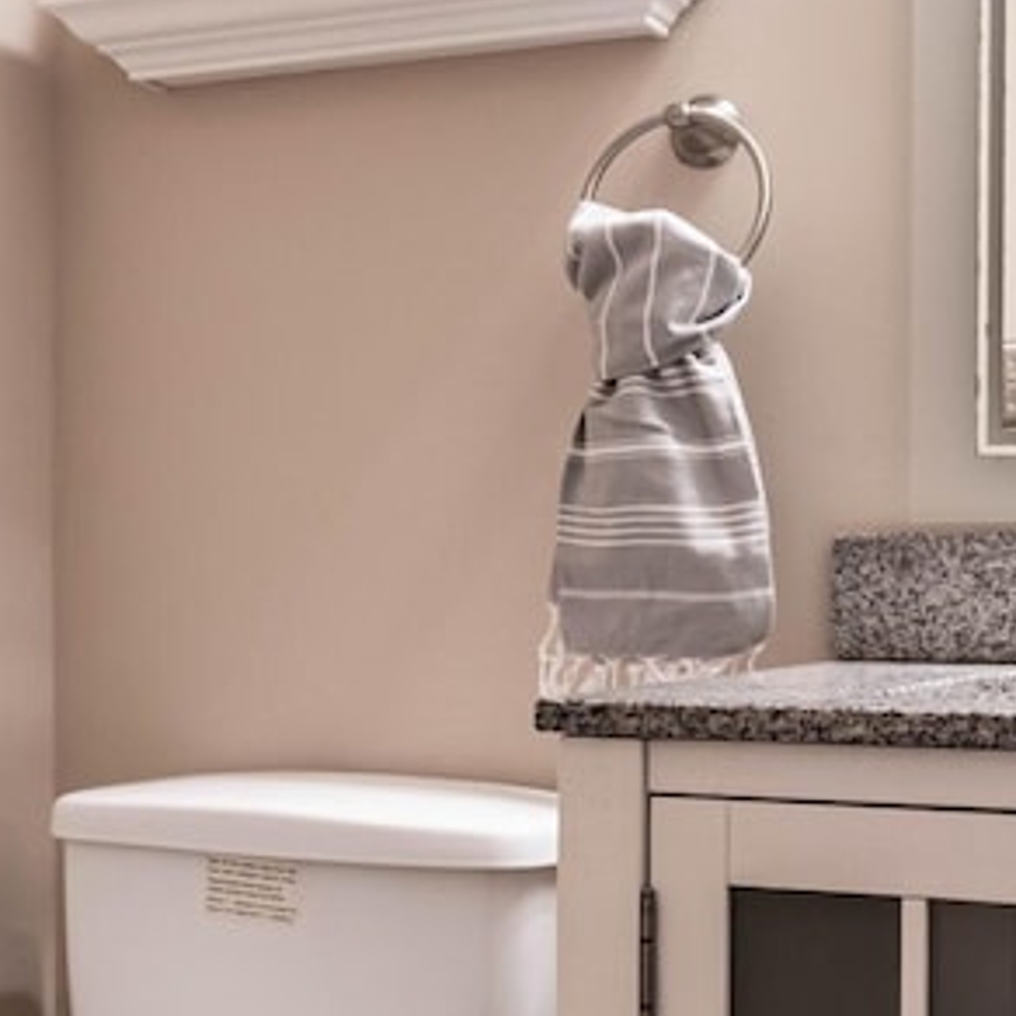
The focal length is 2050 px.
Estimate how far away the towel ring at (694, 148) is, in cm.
170.2
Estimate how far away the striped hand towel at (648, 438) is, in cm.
160.0
